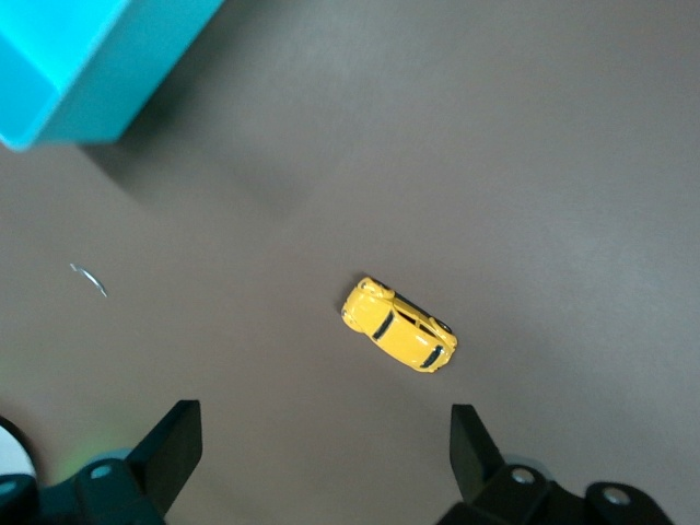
Operator: From the wrist cam's point of view, where is the teal bin at (83, 62) relative to the gripper's aim, horizontally and vertically?
[A] left: 165 millimeters, then up: 185 millimeters
[B] left: 165 millimeters, then down: 185 millimeters
[C] right: 165 millimeters, then down: 185 millimeters
[D] right: 165 millimeters, then up: 185 millimeters
Robot: A
Operator: which way to nudge the arm for the yellow car at (405, 330), left or right
[A] left
[B] right
Robot: B
Operator: How far does the arm still need to advance before the fingertips are even with the yellow car at (405, 330)?
[A] 114 millimeters
[B] 198 millimeters
[C] 65 millimeters
Robot: B
Operator: How far in front of the tool tip does the teal bin at (83, 62) sit along the gripper's axis, ignoring sideways offset?
[A] 125 millimeters
[B] 309 millimeters
[C] 197 millimeters
[D] 486 millimeters
Robot: A
